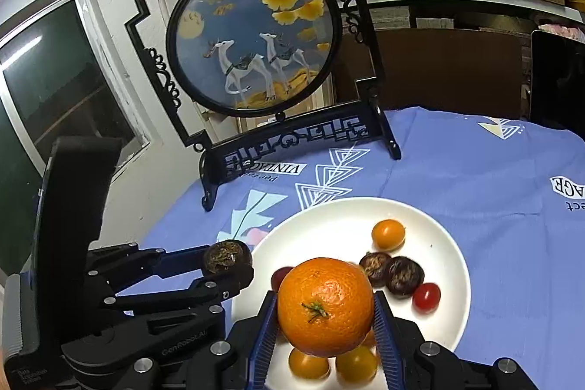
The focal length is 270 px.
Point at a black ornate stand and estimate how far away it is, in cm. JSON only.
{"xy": [359, 119], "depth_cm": 47.2}
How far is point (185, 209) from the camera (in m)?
0.512
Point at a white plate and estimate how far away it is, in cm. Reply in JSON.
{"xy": [335, 229], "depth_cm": 34.7}
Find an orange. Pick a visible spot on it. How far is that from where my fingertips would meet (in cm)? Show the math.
Where the fingertips would meet: at (328, 303), depth ≈ 12.9 cm
Orange: at (325, 295), depth ≈ 9.9 cm
Ahead = object depth - fingertip depth = 9.9 - 12.9 = -3.0 cm
Right of the fingertips ≈ -0.1 cm
Down from the fingertips ≈ -1.2 cm
Distance = sqrt(ahead^2 + right^2 + down^2) = sqrt((-3.0)^2 + (-0.1)^2 + (-1.2)^2) = 3.2 cm
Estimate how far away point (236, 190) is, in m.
0.502
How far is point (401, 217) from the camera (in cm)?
31.7
